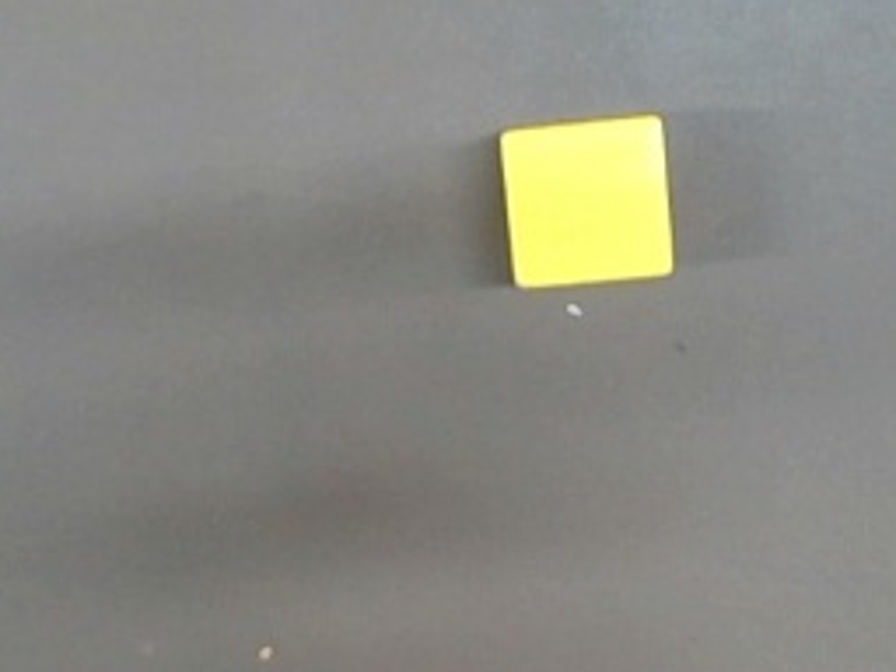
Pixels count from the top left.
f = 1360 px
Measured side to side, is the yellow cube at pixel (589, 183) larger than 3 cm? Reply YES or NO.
YES
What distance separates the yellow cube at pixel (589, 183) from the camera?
roughly 41.8 cm
